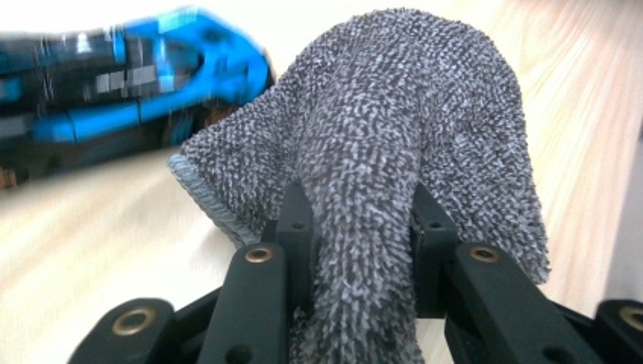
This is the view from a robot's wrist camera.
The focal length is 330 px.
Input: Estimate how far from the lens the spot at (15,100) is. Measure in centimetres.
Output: approximately 12.7 cm
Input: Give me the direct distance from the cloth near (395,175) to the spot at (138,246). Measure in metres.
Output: approximately 0.112 m
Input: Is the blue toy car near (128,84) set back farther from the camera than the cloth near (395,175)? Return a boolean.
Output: true
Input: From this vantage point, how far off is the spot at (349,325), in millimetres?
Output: approximately 65 mm
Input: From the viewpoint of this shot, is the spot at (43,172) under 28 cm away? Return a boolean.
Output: true
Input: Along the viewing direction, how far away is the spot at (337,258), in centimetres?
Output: approximately 7.2 cm
